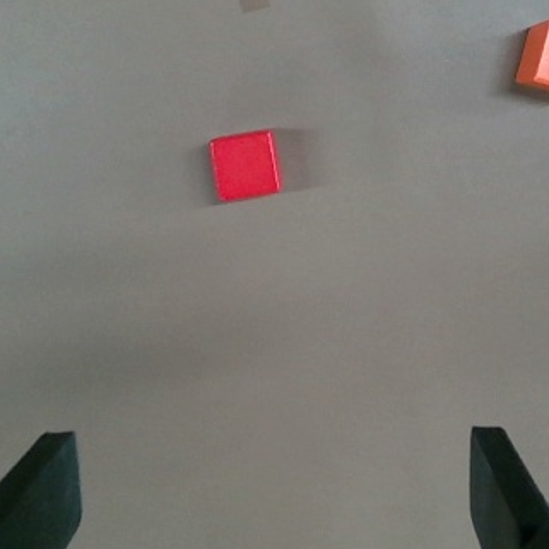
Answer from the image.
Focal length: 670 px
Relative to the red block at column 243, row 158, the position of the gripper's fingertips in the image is lower.
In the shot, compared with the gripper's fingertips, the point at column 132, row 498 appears lower.
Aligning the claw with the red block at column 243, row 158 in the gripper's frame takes 5.0 centimetres to the left and 5.7 centimetres up.
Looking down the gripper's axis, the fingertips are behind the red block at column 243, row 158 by 36.0 centimetres.
